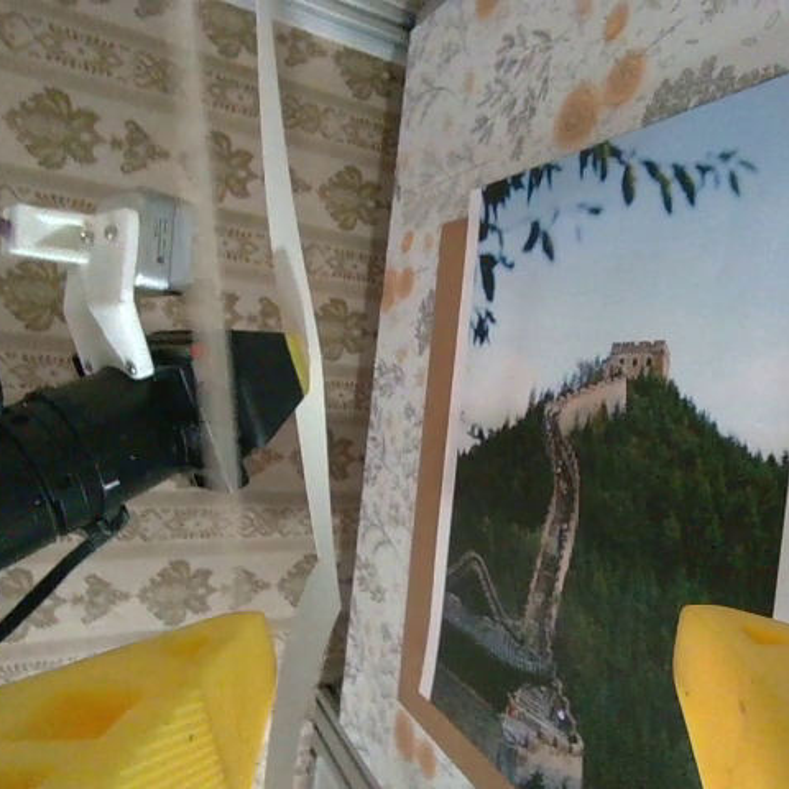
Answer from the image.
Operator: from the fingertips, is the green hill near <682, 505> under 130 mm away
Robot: No.
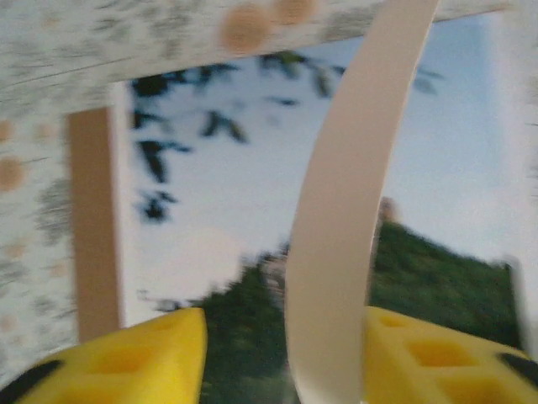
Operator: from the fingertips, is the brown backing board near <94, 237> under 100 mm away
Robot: No.
